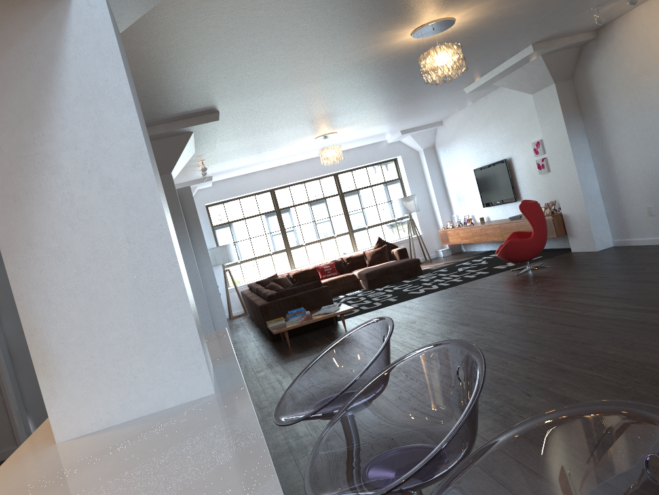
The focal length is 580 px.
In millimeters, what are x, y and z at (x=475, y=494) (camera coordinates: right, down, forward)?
(246, 415, 980)

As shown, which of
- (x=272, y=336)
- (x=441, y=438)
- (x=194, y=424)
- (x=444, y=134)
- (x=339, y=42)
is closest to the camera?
(x=441, y=438)

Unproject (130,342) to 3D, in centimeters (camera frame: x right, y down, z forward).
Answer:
(-76, 36, 222)

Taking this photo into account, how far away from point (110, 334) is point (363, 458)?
1197 mm

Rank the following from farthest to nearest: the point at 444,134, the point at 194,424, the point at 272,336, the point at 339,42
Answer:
1. the point at 444,134
2. the point at 272,336
3. the point at 339,42
4. the point at 194,424

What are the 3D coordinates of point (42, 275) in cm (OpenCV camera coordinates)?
(-107, 10, 216)

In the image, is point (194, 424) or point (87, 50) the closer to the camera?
point (194, 424)

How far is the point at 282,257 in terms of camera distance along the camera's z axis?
44.3ft

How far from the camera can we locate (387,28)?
5333 millimetres

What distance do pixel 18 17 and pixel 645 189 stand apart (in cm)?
776

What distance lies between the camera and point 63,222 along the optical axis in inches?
85.8

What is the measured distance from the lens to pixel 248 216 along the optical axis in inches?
525

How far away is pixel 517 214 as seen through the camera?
10965 mm

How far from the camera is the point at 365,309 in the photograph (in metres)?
8.89

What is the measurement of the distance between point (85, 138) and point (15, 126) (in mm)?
246

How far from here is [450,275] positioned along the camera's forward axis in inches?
398

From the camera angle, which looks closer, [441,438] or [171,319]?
[441,438]

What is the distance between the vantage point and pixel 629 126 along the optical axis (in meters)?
7.74

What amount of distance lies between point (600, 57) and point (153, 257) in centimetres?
761

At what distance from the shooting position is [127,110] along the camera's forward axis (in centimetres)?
224

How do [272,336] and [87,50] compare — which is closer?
[87,50]

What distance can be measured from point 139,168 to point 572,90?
788cm

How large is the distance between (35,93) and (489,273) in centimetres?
793
